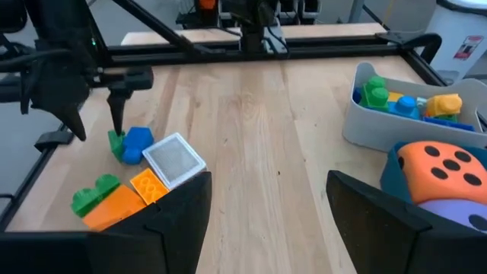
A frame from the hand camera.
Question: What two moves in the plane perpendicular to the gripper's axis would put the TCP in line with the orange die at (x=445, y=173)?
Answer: 21.3 centimetres right, 7.6 centimetres down

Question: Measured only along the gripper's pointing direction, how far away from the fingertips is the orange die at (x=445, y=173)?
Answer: ~14.3 centimetres

